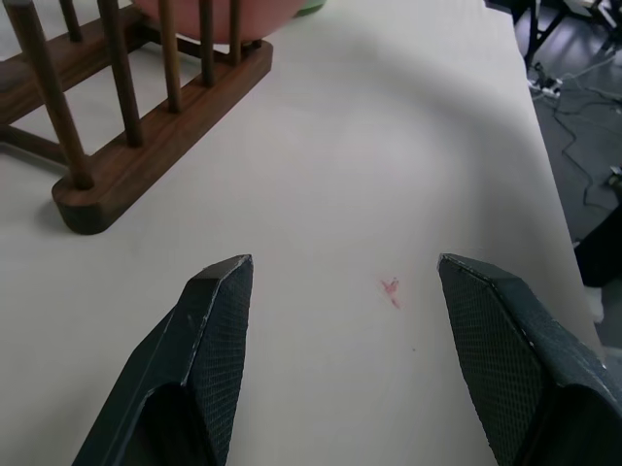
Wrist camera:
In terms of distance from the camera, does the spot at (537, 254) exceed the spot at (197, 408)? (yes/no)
yes
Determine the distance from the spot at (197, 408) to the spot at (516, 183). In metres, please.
0.275 m
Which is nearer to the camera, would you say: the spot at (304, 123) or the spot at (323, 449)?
the spot at (323, 449)
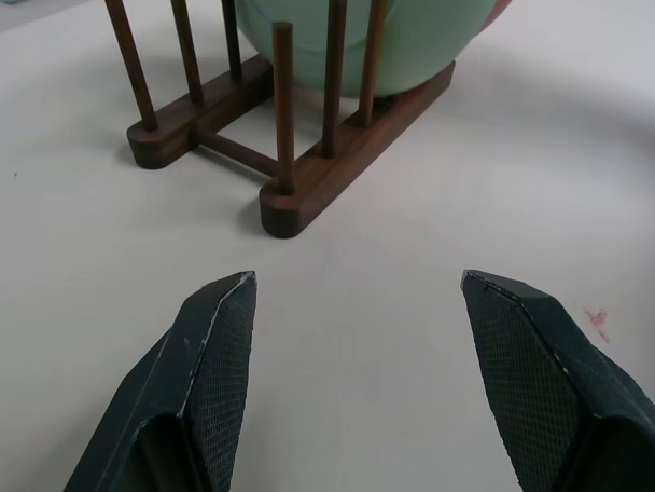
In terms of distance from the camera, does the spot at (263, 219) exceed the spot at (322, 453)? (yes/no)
yes
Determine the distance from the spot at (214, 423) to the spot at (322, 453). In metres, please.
0.080 m
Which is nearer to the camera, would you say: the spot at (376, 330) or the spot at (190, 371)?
the spot at (190, 371)
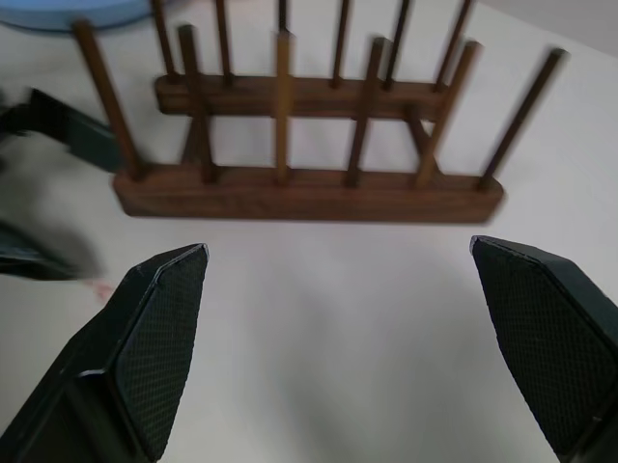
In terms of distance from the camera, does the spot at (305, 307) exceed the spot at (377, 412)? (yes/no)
yes
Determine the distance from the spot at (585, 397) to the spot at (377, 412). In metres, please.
0.100 m
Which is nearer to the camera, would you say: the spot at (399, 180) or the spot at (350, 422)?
the spot at (350, 422)
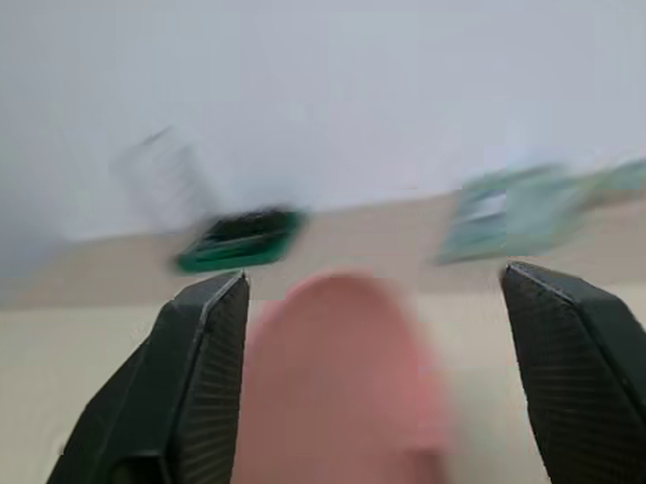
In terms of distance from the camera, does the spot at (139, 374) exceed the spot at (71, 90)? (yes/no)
no
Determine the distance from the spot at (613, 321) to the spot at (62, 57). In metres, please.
0.837 m
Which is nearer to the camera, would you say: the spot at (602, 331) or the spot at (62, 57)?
the spot at (602, 331)
